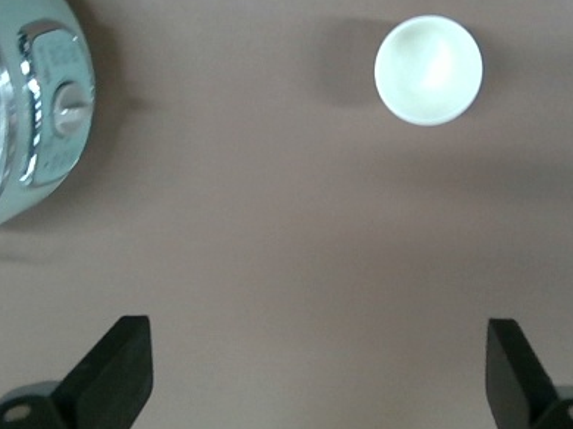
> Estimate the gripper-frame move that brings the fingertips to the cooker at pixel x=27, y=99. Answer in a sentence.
The end effector reaches the cooker at pixel x=27, y=99 with its fingertips after moving 20.7 cm left, 6.7 cm up and 21.8 cm forward.
